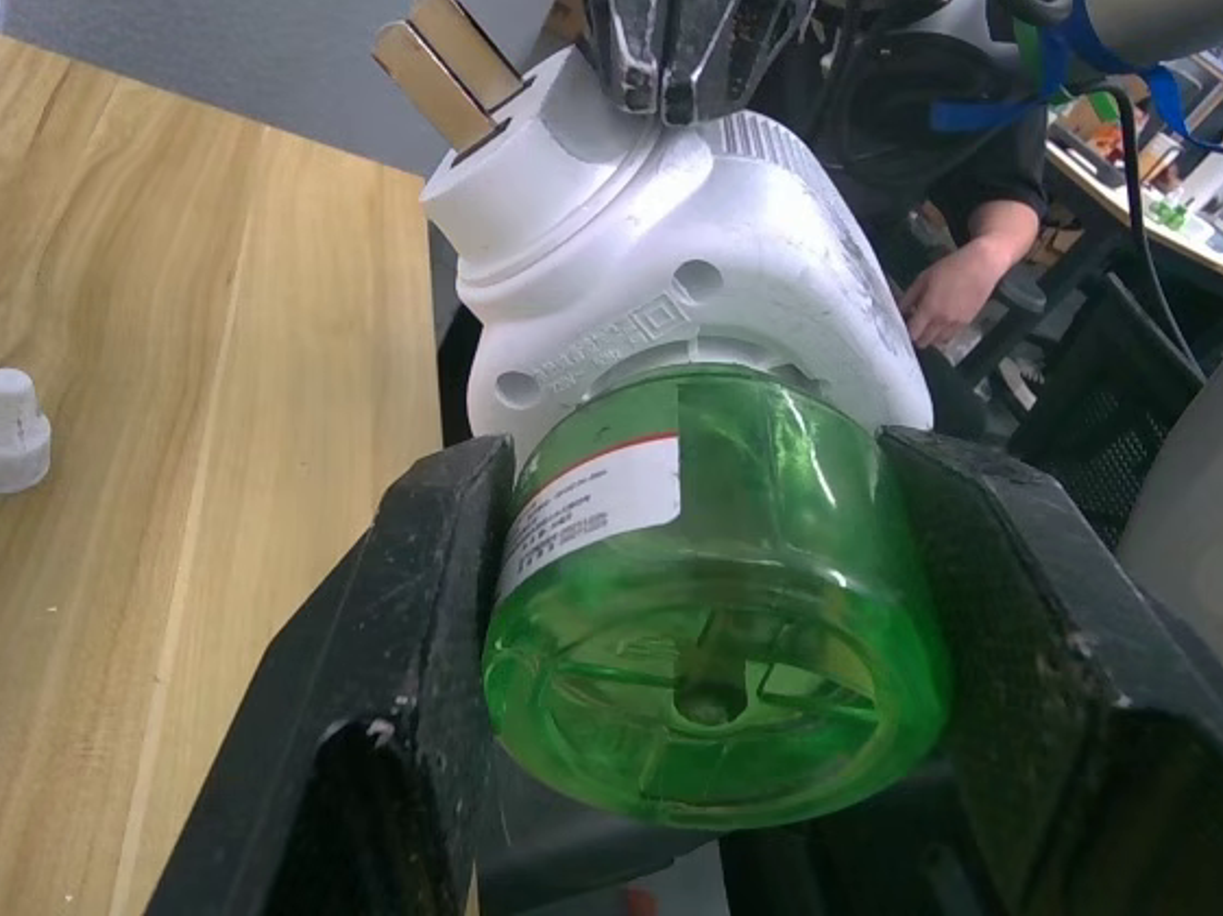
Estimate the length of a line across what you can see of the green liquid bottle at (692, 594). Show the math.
True size ≈ 5.2 cm
Opposite edges: (630, 379), (760, 825)
Size in the image = √((760 − 630)² + (825 − 379)²) = 465 px
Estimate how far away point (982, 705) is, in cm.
7.1
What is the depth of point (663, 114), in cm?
9.1
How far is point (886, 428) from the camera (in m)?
0.09
